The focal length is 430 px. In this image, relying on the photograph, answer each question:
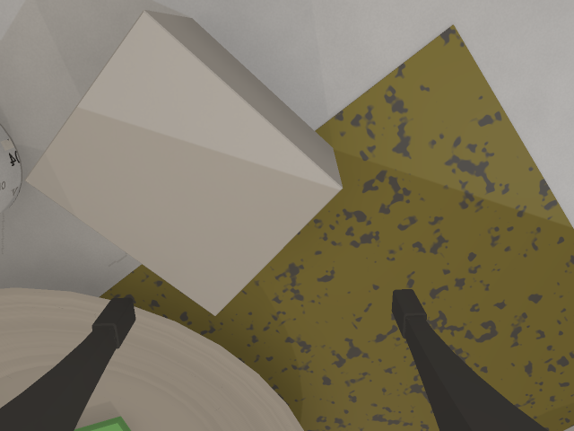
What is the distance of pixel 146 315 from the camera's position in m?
0.185

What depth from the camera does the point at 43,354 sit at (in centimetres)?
21.2

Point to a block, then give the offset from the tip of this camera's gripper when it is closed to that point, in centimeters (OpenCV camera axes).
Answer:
(187, 162), offset (-2.1, -4.7, -2.8)

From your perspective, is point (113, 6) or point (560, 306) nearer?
point (113, 6)

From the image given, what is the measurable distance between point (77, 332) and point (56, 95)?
10.3 cm

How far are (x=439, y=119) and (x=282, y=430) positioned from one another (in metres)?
0.161

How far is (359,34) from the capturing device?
159mm

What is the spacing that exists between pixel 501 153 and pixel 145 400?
206 mm

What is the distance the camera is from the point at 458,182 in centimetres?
17.8

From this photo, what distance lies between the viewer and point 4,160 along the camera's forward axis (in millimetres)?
170

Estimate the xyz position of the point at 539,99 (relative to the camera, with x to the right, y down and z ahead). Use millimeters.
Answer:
(99, -45, 165)

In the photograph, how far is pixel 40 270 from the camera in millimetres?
203

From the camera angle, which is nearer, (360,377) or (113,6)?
(113,6)

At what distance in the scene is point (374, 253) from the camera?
19.2 cm

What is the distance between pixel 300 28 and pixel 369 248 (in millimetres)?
95

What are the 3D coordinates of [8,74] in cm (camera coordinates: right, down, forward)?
(-10.6, -5.4, 17.0)

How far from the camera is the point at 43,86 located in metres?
0.172
